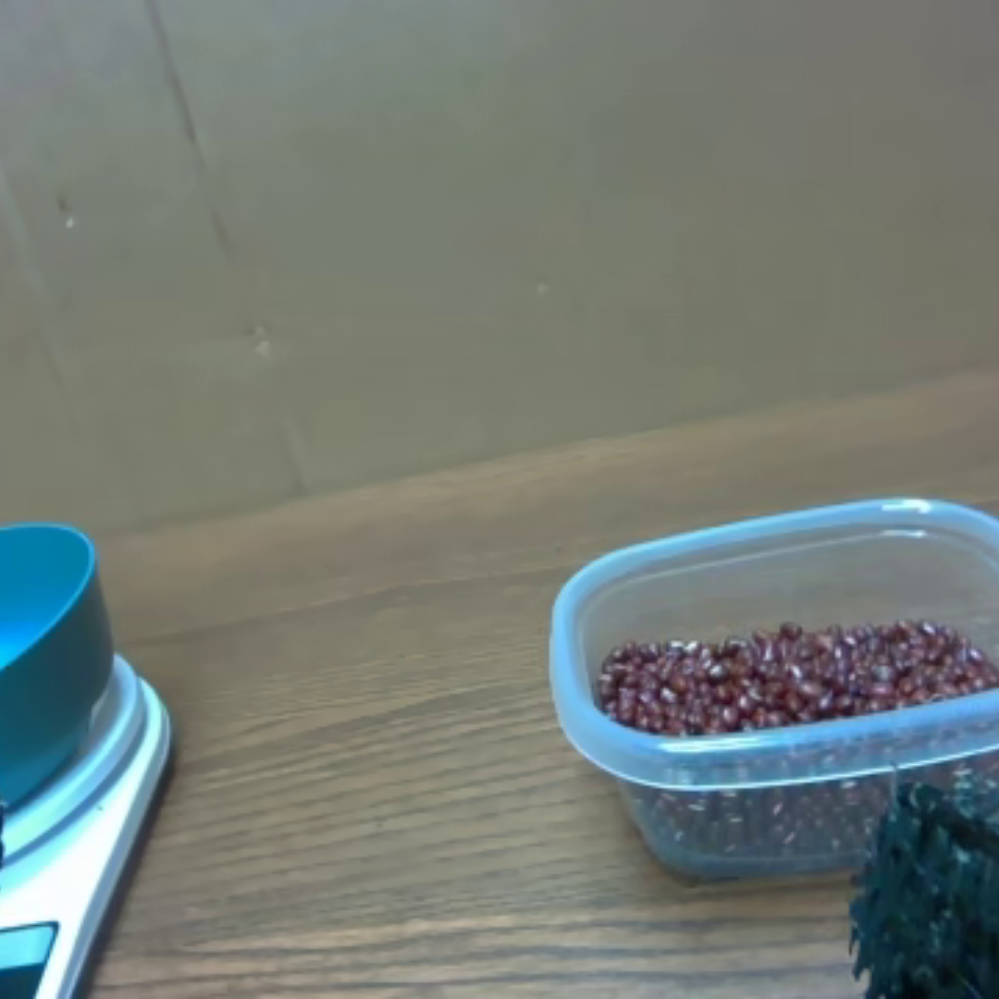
1. distance left right from fingers to the scale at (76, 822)? I need it in millimetres. Leave out the unit. Use signs: + is left.
+145
2. Tell me how much farther the gripper must advance to line up with the scale. I need it in millimetres. Leave out the unit.
194
